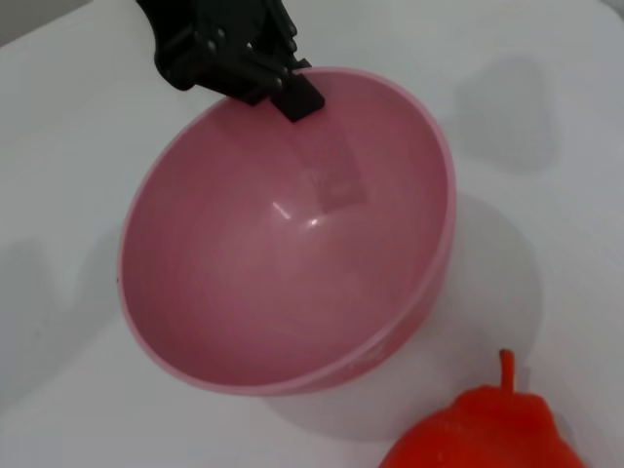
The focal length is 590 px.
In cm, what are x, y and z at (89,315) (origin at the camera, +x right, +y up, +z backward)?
(-16.0, -5.6, -41.4)

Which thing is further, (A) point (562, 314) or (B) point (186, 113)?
(B) point (186, 113)

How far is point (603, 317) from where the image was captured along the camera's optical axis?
0.34 metres

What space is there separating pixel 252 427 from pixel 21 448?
5.85 inches

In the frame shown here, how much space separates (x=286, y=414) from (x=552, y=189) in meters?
0.22

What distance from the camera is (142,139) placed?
48.9cm

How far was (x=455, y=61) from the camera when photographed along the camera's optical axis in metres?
0.45

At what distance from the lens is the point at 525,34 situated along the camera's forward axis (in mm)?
451

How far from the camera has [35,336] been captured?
1.361 ft

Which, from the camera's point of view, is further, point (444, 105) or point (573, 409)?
point (444, 105)

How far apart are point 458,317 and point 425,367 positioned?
0.04 meters

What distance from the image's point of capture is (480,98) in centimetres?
42.9

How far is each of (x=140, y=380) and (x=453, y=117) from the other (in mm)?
279

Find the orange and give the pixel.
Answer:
[484,433]

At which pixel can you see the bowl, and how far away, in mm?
(292,235), 387 mm

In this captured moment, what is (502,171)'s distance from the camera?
0.41 metres

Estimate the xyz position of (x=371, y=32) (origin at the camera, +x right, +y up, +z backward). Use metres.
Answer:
(0.045, 0.171, -0.500)

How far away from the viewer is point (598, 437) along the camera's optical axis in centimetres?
29.8

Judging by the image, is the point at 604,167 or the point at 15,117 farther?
the point at 15,117
